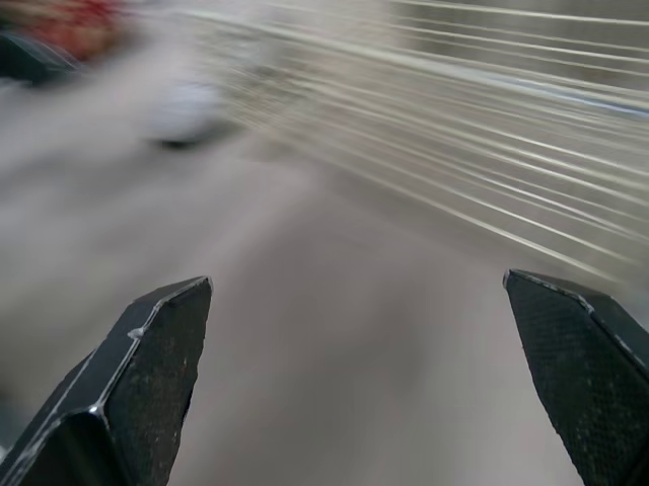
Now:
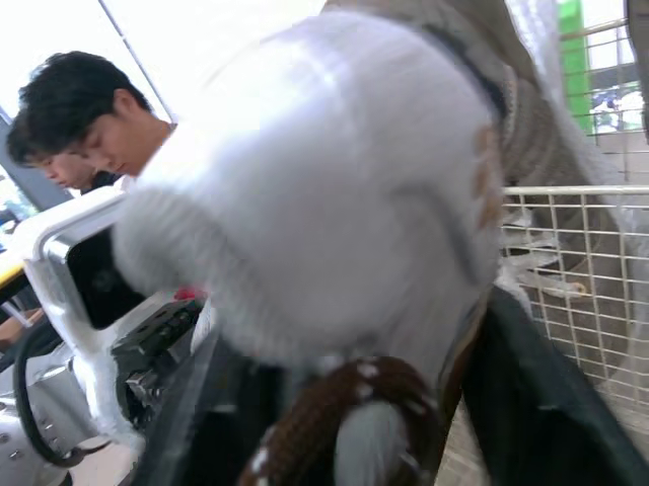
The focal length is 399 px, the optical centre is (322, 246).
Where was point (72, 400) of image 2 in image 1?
out of view
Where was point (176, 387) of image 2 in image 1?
on the gripper
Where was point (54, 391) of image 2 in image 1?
out of view
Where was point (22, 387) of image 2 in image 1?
out of view
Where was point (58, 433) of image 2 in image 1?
out of view
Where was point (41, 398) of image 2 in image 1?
out of view
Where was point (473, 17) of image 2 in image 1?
out of view
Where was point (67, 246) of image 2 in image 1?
out of view
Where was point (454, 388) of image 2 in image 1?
on the gripper
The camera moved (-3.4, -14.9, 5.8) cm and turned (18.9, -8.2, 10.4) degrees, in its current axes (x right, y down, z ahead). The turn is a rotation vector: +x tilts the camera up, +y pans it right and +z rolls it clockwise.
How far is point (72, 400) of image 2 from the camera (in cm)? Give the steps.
In image 1: out of view, so can't triangulate
Depth ≈ 19.8 cm
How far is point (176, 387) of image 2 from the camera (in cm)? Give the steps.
In image 1: it moves with the camera, so can't triangulate
Depth ≈ 6.0 cm
